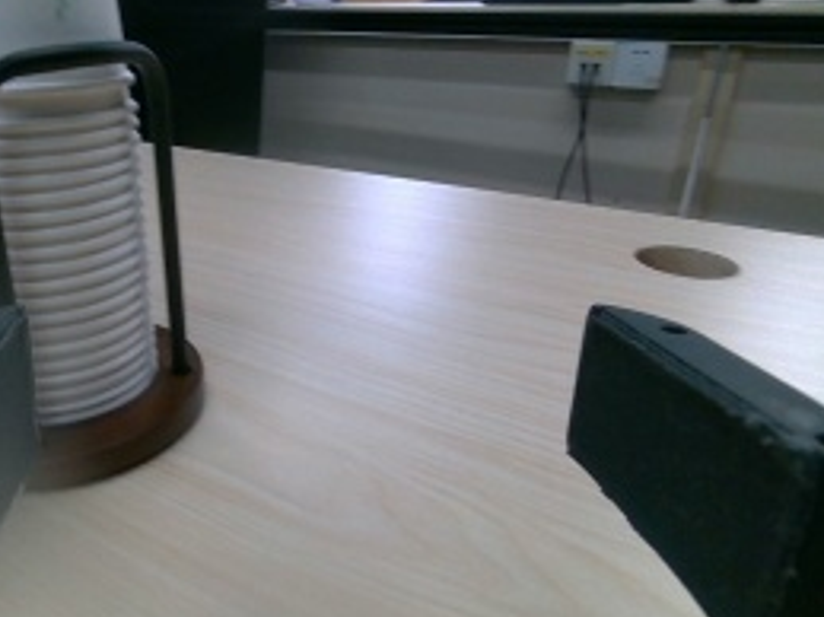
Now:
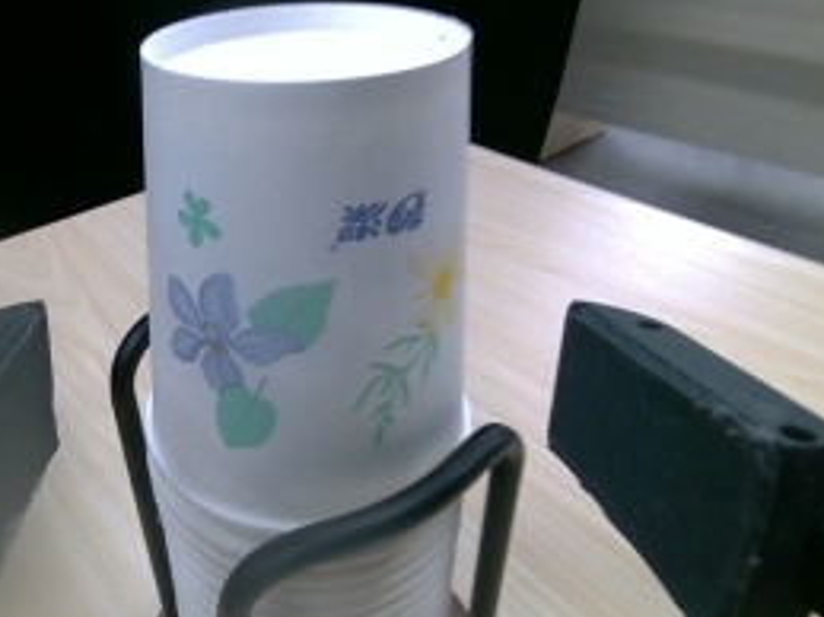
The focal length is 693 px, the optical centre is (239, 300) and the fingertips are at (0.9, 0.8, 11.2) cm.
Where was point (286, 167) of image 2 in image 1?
out of view
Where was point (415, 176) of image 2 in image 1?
out of view
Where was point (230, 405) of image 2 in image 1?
out of view
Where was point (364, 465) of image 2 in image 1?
[53, 32]
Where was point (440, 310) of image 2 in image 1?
out of view
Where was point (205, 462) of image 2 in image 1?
out of view
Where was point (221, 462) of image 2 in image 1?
out of view
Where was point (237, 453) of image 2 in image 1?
out of view
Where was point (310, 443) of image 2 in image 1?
[15, 12]
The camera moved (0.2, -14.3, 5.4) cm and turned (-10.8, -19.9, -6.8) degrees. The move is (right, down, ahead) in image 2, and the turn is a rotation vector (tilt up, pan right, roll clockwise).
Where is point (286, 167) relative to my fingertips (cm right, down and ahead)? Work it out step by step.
In image 1: out of view, so can't triangulate
Estimated depth ~ 10.5 cm
Right of the camera = (x - centre x) * depth / focal length = (286 - 239) * 10.5 / 693 = 0.7 cm
Down from the camera = (y - centre y) * depth / focal length = (167 - 300) * 10.5 / 693 = -2.0 cm
From the fingertips = (right, down, depth) - fingertips = (0.7, -2.0, 10.5) - (0.9, 0.8, 11.2) = (-0.2, -2.8, -0.7) cm
Would the fingertips close on that exact spot? no
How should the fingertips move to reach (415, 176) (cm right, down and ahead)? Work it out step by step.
In image 1: out of view, so can't triangulate
Estimated depth ~ 11.1 cm
Right of the camera = (x - centre x) * depth / focal length = (415 - 239) * 11.1 / 693 = 2.8 cm
Down from the camera = (y - centre y) * depth / focal length = (176 - 300) * 11.1 / 693 = -2.0 cm
From the fingertips = (right, down, depth) - fingertips = (2.8, -2.0, 11.1) - (0.9, 0.8, 11.2) = (1.9, -2.8, -0.1) cm
Would the fingertips close on that exact spot? no
